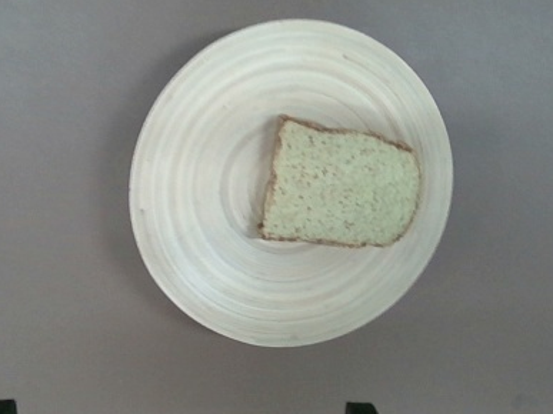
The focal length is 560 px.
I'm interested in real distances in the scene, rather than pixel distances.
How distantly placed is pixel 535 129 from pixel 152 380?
18.70 inches

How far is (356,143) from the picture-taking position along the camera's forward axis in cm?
52.1

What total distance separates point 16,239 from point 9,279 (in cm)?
4.1

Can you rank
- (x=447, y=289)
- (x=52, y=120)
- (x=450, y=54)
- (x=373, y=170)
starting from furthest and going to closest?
(x=447, y=289) > (x=450, y=54) > (x=373, y=170) > (x=52, y=120)

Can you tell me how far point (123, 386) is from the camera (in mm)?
554

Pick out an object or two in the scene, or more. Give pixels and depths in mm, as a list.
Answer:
- plate [197, 192]: 515 mm

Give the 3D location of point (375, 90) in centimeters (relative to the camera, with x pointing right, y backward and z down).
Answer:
(8.9, -52.3, -10.6)

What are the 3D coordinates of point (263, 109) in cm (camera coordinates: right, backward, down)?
(-1.3, -51.6, -9.0)

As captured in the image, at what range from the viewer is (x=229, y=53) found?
47.7 centimetres

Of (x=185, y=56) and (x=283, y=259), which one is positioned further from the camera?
(x=283, y=259)

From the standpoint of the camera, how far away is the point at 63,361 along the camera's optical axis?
533 millimetres

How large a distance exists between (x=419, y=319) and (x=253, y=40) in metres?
0.349

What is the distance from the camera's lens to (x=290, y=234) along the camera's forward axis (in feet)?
1.746

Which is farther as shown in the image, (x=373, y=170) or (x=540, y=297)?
(x=540, y=297)

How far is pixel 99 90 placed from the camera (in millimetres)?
491

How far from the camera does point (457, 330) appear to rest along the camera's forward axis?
63.6 cm

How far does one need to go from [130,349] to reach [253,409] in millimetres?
152

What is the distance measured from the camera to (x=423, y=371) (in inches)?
25.10
